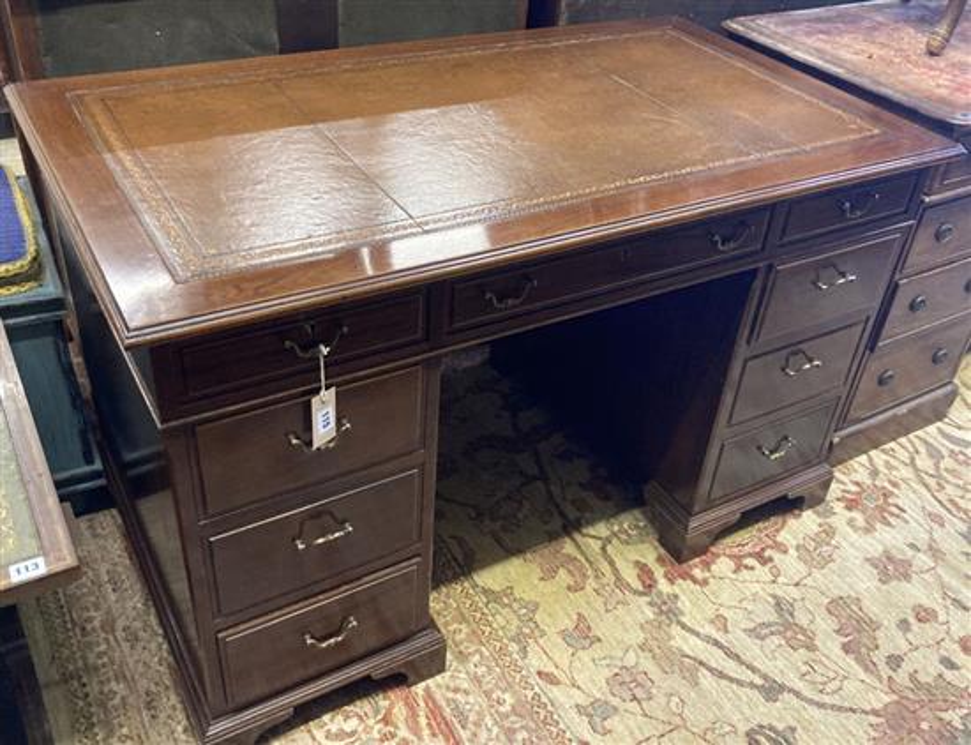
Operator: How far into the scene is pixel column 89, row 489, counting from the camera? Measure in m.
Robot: 2.656 metres
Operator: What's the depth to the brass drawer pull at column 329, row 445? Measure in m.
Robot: 2.046 metres
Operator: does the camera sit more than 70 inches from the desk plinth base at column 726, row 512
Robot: yes
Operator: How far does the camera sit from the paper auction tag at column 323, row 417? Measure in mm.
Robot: 1991 millimetres
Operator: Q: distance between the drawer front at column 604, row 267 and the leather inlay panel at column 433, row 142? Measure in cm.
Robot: 31.5 centimetres
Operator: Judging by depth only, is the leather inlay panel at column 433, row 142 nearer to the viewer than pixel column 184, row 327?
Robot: no
